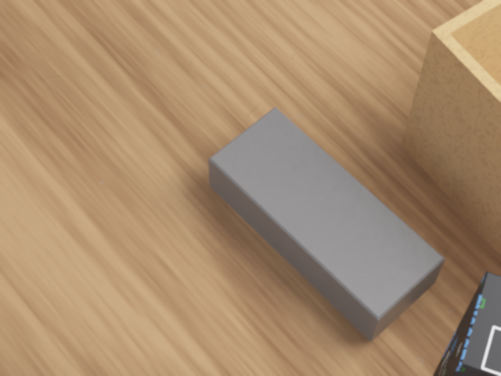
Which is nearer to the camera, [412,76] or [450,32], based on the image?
[450,32]

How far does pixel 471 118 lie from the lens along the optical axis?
1.919 ft

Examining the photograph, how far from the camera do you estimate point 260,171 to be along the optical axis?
2.048 feet

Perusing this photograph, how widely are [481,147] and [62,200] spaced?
0.260m

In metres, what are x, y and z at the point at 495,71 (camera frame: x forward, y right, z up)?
(0.660, 0.156, 0.074)

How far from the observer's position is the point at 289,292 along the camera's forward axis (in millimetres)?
626

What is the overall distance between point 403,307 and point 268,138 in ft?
0.430

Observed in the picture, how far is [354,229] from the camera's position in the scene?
60.6 cm

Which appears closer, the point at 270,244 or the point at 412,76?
the point at 270,244

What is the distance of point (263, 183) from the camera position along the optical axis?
0.620 metres

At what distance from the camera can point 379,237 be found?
60.4cm

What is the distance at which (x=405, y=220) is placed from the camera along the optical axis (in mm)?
651

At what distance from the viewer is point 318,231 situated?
605 millimetres

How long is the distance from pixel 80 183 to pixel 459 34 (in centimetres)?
25.4

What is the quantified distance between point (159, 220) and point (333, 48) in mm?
176

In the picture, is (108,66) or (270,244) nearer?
(270,244)

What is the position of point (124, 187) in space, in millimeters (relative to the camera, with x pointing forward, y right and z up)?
(659, -81, 0)
